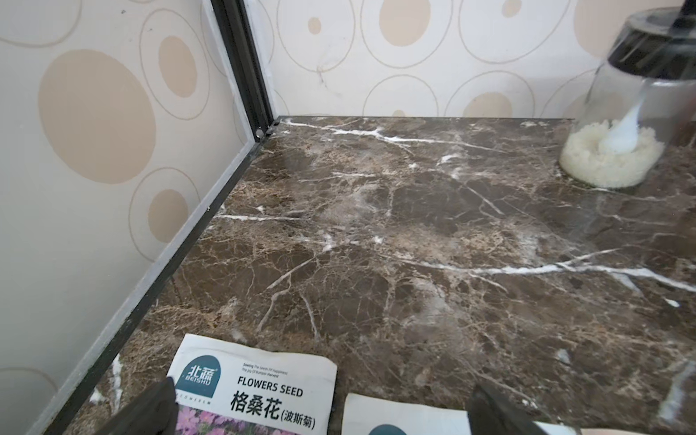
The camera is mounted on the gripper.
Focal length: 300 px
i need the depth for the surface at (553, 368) 18.4 cm.
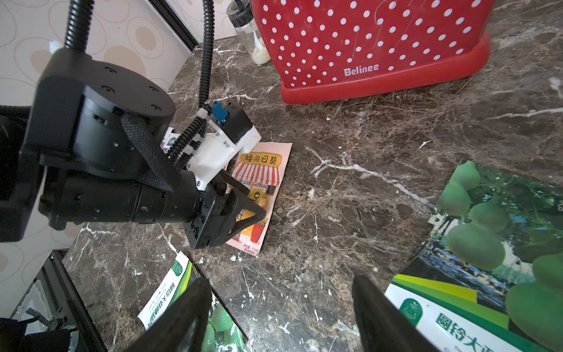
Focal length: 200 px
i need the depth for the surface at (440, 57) 23.2 cm.
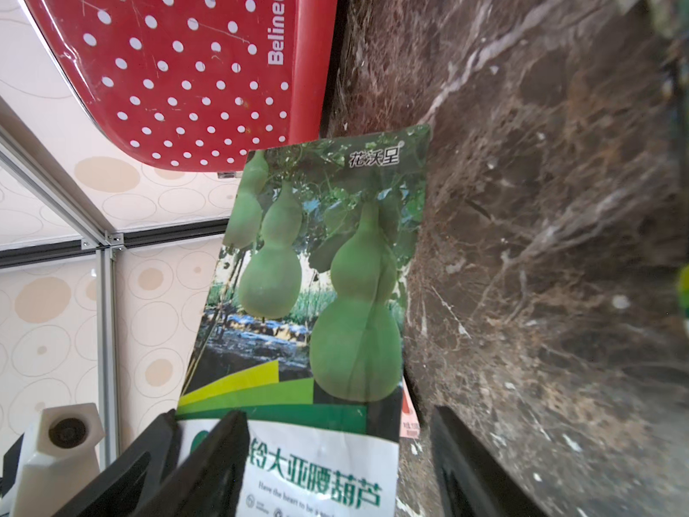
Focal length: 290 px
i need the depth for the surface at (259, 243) 15.9 cm.
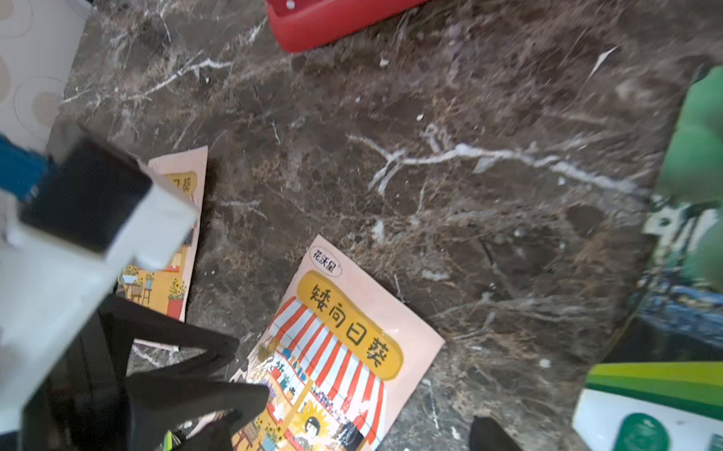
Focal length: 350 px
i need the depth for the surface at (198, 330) 20.0 cm.
